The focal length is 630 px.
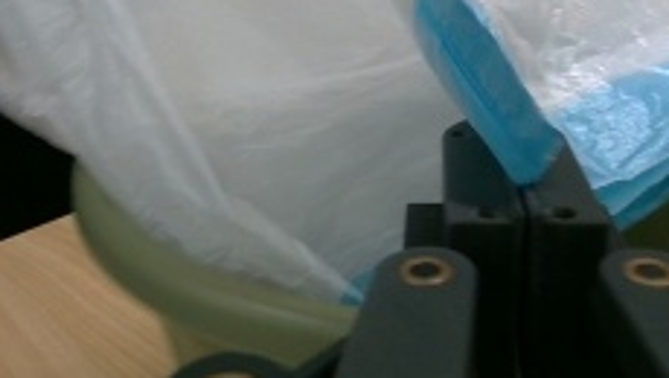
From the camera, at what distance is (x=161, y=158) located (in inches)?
5.62

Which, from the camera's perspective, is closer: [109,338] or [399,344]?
[399,344]

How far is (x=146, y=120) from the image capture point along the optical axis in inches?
5.70

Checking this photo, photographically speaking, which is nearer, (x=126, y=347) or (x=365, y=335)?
(x=365, y=335)

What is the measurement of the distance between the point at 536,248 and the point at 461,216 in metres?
0.01

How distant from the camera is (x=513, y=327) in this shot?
8.0 cm

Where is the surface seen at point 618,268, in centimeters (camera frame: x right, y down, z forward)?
(3.2, 0.9, 6.7)

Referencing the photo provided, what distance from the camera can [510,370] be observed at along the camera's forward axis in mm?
82

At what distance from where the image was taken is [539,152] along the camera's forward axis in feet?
0.29

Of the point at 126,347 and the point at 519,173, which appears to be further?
the point at 126,347

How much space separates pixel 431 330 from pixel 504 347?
2.5cm

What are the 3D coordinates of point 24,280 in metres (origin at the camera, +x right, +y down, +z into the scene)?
(-0.210, 0.061, 0.486)

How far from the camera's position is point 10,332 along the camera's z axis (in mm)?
437

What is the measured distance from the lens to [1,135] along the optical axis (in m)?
1.15

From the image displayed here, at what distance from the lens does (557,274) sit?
76 mm

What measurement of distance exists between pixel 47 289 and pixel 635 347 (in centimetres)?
47.3

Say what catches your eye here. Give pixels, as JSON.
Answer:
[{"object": "blue hem", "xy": [641, 114]}]

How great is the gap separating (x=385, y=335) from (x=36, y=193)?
50.34 inches
